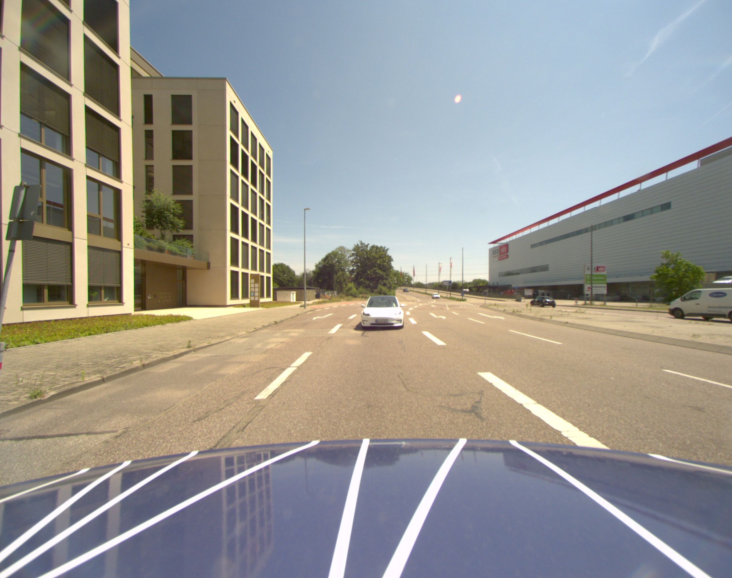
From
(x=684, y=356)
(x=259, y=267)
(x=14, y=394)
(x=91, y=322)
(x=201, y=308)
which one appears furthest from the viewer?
(x=259, y=267)

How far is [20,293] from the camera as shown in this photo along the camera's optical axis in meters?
11.6

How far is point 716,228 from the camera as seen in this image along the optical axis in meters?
55.0

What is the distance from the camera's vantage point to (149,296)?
2388 centimetres

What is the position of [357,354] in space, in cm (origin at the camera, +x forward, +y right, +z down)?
(783, -24, 182)

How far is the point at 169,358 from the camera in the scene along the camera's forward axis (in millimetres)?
7691

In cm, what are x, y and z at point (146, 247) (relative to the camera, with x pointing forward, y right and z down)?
(2197, -1678, -313)

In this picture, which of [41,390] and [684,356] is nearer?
[41,390]

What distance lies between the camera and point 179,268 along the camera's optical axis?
2804cm

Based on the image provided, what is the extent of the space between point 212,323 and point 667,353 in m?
18.6

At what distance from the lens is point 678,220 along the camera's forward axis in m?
62.0

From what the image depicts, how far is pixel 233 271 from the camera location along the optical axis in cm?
3067

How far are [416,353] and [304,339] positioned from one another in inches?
192

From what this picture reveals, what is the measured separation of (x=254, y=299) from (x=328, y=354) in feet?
80.0

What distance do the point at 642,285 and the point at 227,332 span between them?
92.8 metres

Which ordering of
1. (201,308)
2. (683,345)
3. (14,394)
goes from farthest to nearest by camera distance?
(201,308), (683,345), (14,394)

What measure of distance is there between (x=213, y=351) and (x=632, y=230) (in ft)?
323

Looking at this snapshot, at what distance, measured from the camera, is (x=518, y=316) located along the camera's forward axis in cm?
1826

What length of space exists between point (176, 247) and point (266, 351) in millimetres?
23537

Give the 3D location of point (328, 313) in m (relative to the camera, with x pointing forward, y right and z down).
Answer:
(23.09, -3.04, 2.03)

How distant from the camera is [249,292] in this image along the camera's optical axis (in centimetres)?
3440

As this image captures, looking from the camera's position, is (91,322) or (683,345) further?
(91,322)

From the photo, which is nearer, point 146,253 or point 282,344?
point 282,344
